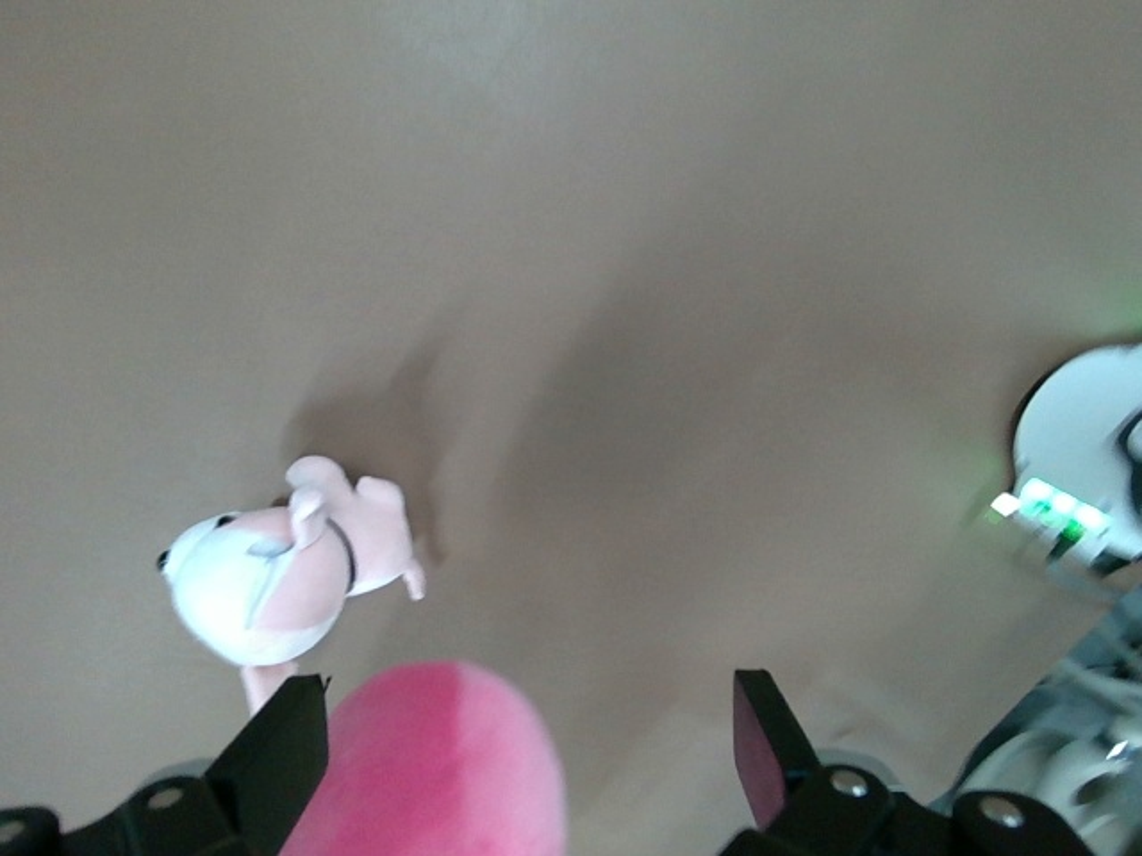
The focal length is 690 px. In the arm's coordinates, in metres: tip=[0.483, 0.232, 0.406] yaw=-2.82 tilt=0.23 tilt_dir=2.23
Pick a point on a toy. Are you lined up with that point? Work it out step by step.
Toy: at (263, 580)
Going straight down, the gripper lands at: (516, 340)
Error right in the picture: about -0.161 m
Error up in the picture: about -0.112 m
Picture right, in the arm's axes = (cos(yaw), sin(yaw)) = (cos(-2.82), sin(-2.82)) = (-0.949, -0.316)
Picture up, in the arm's axes = (-sin(yaw), cos(yaw)) = (0.316, -0.949)
Move = error right * picture right + error up * picture up = -0.161 * (-0.949, -0.316) + (-0.112) * (0.316, -0.949) = (0.117, 0.157) m
Goal = tip + move = (0.483, 0.232) + (0.117, 0.157) = (0.600, 0.389) m
Distance to move = sqrt(0.117^2 + 0.157^2) = 0.196 m
Lined up (within 0.02 m)? 0.196 >= 0.02, so no
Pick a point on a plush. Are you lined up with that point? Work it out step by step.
Plush: at (441, 767)
Going straight down, the gripper lands at: (516, 340)
Error right in the picture: about -0.039 m
Error up in the picture: about -0.123 m
Picture right, in the arm's axes = (cos(yaw), sin(yaw)) = (cos(-2.82), sin(-2.82)) = (-0.949, -0.316)
Picture up, in the arm's axes = (-sin(yaw), cos(yaw)) = (0.316, -0.949)
Move = error right * picture right + error up * picture up = -0.039 * (-0.949, -0.316) + (-0.123) * (0.316, -0.949) = (-0.002, 0.129) m
Goal = tip + move = (0.483, 0.232) + (-0.002, 0.129) = (0.481, 0.361) m
Distance to move = sqrt((-0.002)^2 + 0.129^2) = 0.129 m
Lined up (within 0.02 m)? 0.129 >= 0.02, so no
